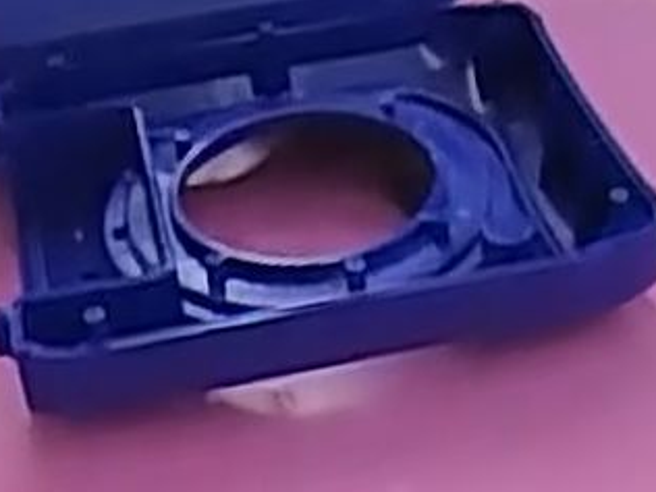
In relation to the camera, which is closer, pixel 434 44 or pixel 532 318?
pixel 532 318

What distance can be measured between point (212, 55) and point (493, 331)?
182 mm

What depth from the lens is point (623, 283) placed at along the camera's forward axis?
1.860ft

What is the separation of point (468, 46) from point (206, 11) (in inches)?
4.43

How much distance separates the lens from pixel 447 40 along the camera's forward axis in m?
0.69

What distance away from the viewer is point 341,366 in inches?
21.87

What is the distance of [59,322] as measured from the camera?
0.52 m

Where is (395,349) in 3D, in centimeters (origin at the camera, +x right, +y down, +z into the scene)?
(2.3, 3.5, 55.3)

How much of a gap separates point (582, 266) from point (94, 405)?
0.551 feet

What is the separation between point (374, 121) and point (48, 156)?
128mm

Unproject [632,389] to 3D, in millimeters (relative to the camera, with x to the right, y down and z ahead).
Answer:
(102, 48, 550)

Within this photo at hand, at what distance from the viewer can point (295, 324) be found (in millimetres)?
525

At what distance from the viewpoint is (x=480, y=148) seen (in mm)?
632

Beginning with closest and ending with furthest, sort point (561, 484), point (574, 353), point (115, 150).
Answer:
point (561, 484), point (574, 353), point (115, 150)

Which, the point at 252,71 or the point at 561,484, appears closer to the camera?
the point at 561,484

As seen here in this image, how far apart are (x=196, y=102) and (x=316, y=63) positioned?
5.2cm

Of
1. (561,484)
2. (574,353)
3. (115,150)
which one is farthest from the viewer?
(115,150)

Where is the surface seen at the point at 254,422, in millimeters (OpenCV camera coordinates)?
(-25, 61, 576)

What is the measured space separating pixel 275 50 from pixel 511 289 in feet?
0.57

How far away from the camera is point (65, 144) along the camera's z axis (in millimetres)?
640

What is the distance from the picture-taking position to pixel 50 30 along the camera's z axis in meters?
0.65

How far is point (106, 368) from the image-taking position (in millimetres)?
522

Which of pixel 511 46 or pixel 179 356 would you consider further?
pixel 511 46
